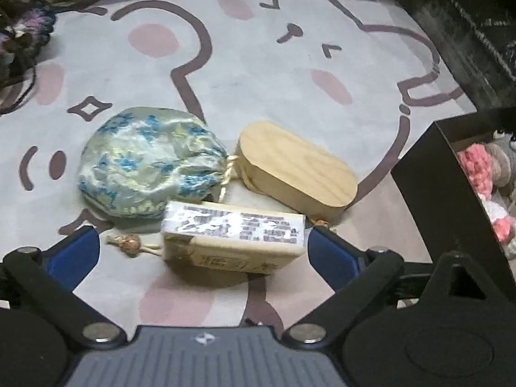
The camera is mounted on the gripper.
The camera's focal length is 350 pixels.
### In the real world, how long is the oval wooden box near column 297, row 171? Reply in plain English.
I make the oval wooden box near column 297, row 171 about 9.1 cm.

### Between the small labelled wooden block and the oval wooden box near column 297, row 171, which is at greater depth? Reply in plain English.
The oval wooden box is farther.

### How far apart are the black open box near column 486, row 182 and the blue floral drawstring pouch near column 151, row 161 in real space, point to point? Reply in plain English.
Just about 25.9 cm.

